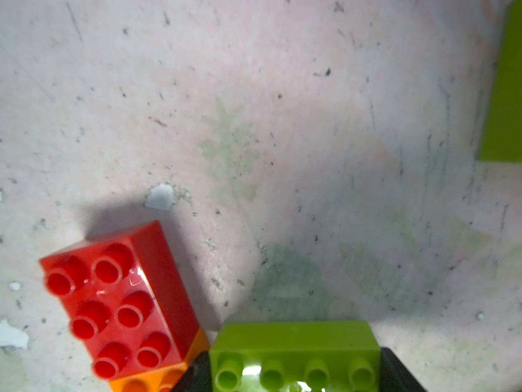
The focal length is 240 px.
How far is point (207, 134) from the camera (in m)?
0.09
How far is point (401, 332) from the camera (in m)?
0.11
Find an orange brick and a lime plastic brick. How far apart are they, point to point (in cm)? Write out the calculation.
Orange brick: at (139, 390), depth ≈ 8.8 cm
Lime plastic brick: at (294, 372), depth ≈ 8.3 cm
Offset in the image plane ≈ 5.8 cm
Depth offset = 8.8 − 8.3 = 0.5 cm
Total distance = √(offset in the image plane² + depth offset²) = √(5.8² + 0.5²) = 5.8 cm
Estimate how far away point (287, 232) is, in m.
0.10
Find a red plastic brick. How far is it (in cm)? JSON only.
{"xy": [113, 279], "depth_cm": 7.7}
